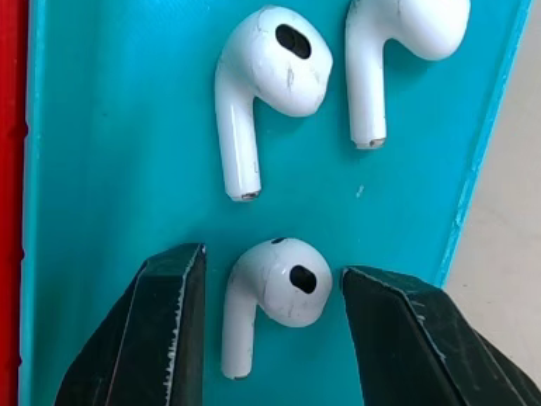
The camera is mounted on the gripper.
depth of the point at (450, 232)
Around 108 mm.
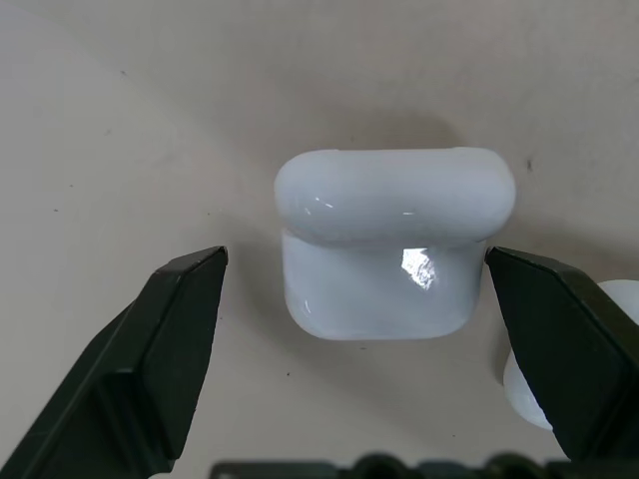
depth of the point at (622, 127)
Around 98 mm.
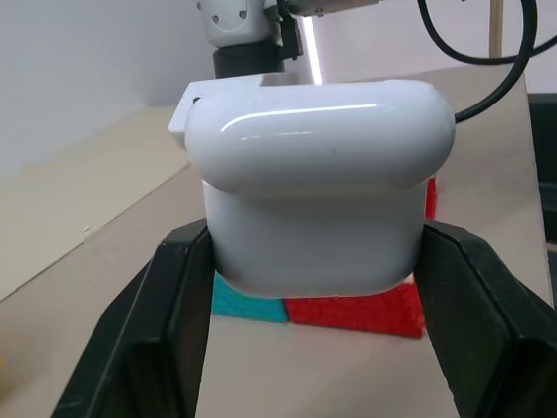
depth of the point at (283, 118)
Around 67 mm.
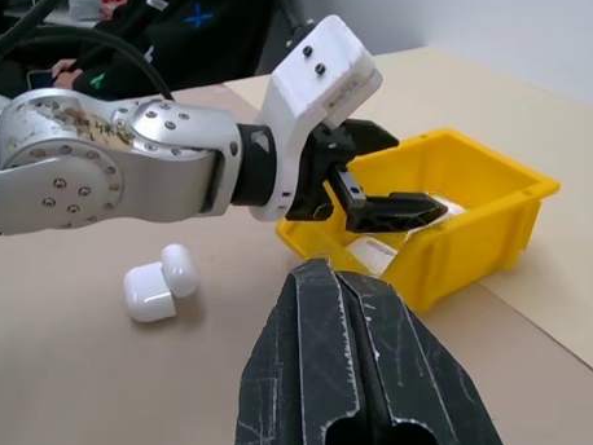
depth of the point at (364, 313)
Around 73 mm.
